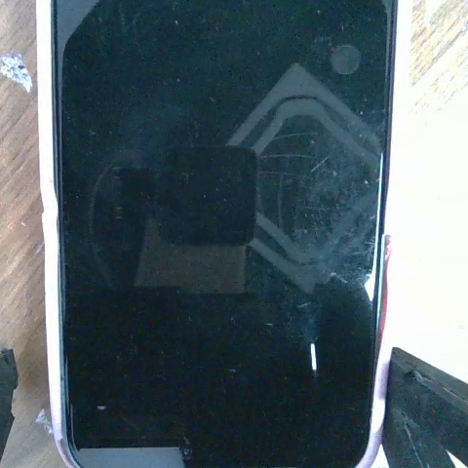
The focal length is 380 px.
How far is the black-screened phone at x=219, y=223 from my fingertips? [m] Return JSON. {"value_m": 0.039}
